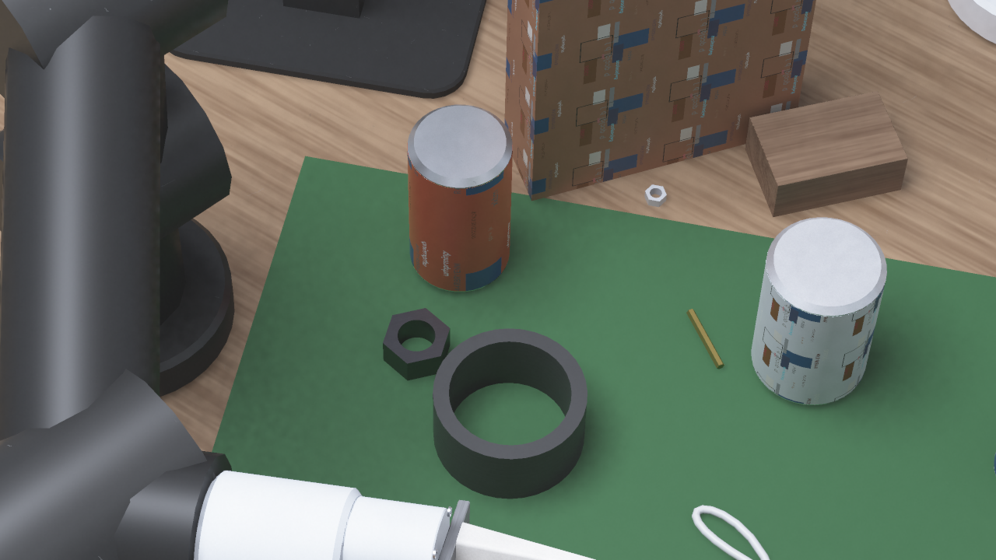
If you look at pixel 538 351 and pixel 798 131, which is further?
pixel 798 131

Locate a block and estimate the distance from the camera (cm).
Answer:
(825, 153), 178.7 cm

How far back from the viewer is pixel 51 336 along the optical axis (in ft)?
4.400

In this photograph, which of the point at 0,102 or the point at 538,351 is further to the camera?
the point at 0,102

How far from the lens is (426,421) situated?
1.704 meters

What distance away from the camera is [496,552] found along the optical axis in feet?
4.322

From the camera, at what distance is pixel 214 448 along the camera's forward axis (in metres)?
1.690

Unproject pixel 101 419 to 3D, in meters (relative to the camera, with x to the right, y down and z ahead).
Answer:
(-0.195, 0.069, 1.319)

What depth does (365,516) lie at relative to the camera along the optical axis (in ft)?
4.280

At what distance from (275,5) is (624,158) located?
0.280 meters

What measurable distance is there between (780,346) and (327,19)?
1.397 ft

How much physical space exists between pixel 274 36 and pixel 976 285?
0.512 metres

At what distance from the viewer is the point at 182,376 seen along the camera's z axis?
5.589 ft

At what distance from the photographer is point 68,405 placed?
4.354ft

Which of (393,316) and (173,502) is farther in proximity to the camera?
(393,316)

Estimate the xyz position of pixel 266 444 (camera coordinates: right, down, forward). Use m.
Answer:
(-0.146, 0.104, 1.693)

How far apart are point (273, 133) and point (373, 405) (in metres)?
0.232

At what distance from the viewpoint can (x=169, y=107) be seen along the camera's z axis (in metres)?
1.588

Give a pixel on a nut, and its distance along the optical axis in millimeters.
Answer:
(412, 329), 1732 millimeters
